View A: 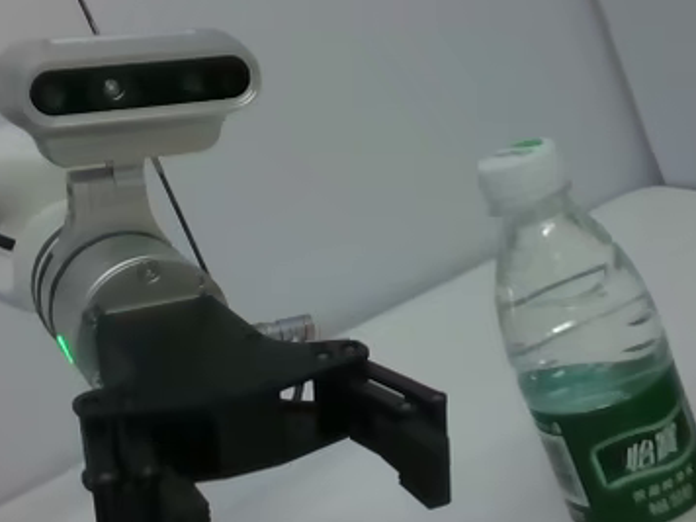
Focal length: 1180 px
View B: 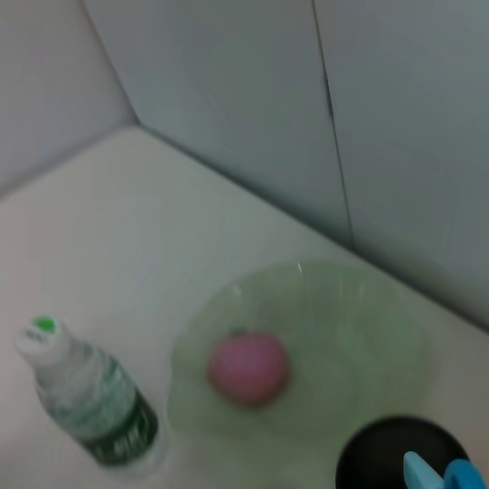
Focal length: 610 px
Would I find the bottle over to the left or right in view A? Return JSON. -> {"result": "right"}
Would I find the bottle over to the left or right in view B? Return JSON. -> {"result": "left"}
